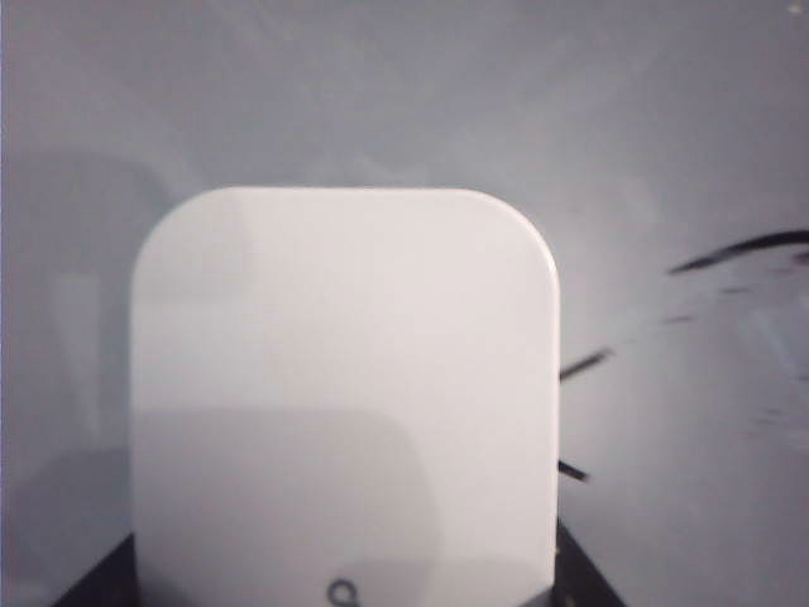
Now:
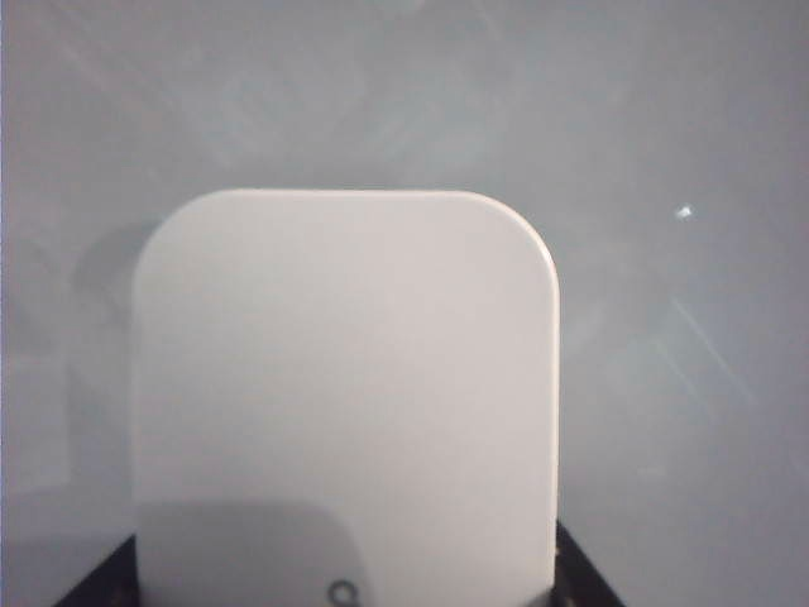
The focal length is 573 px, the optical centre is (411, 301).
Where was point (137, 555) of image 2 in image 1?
on the gripper
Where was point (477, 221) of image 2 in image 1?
moved
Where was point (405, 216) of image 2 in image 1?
moved
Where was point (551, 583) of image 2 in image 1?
on the gripper
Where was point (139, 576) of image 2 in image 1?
on the gripper
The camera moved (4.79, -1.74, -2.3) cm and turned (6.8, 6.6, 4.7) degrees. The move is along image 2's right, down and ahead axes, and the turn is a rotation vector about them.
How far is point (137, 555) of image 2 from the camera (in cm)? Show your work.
Same point in image 1: it moves with the camera, so can't triangulate
Depth ≈ 8.7 cm
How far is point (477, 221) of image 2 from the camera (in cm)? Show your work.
Same point in image 1: it moved, so can't triangulate
Depth ≈ 8.7 cm
